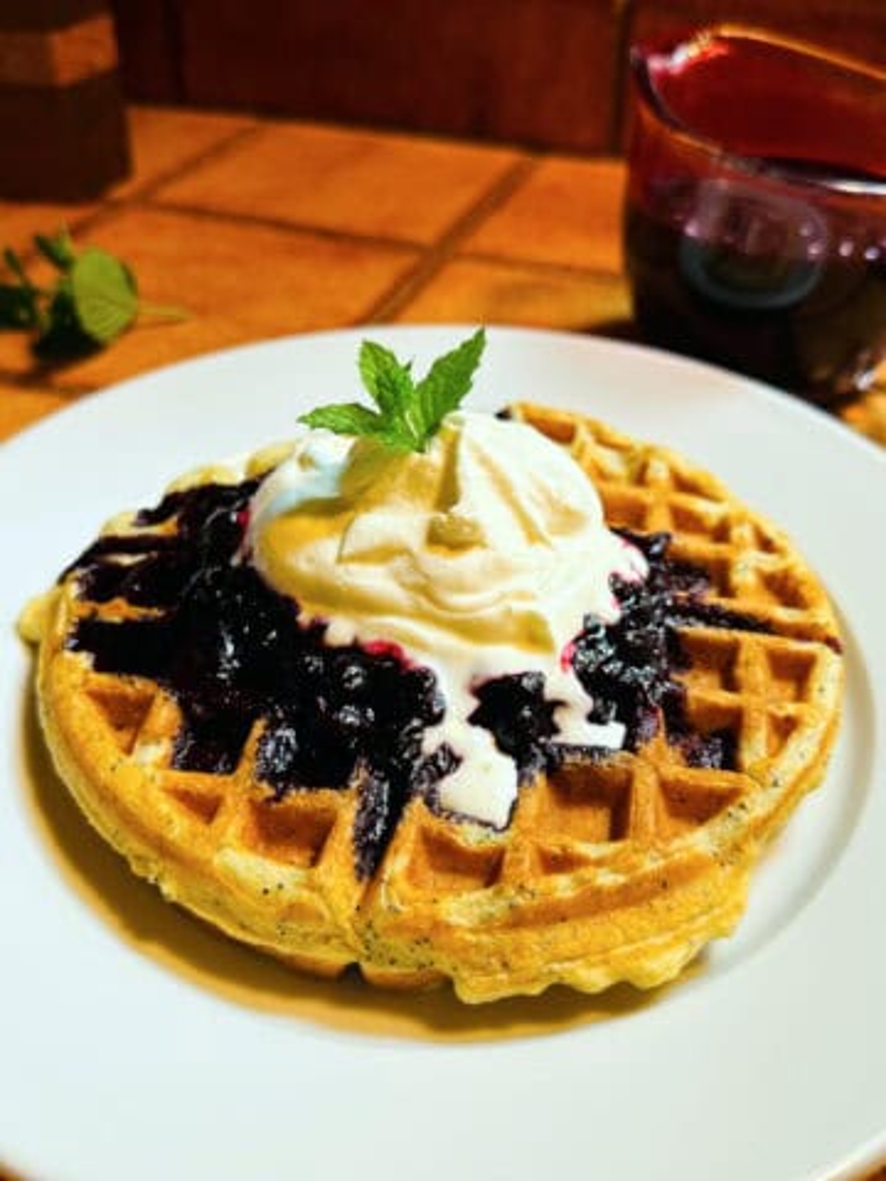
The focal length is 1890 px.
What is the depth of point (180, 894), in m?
0.392
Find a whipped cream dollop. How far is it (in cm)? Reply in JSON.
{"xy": [449, 569], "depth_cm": 41.7}
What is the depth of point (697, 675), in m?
0.449
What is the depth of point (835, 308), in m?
0.560
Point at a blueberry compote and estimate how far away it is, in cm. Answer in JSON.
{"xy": [353, 682], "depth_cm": 41.0}
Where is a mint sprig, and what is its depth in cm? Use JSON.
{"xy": [402, 397], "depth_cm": 43.7}
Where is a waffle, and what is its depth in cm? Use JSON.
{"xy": [567, 827], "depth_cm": 40.8}
